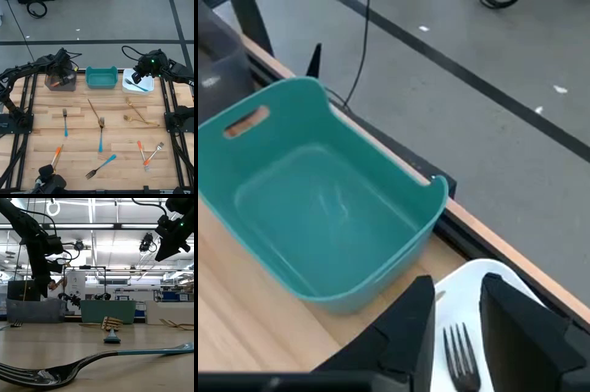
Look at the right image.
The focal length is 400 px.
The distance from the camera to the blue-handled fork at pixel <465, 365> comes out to 30.9 centimetres.
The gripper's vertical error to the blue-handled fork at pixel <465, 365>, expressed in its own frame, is 15.9 centimetres down.
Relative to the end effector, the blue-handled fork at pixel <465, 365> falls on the right.
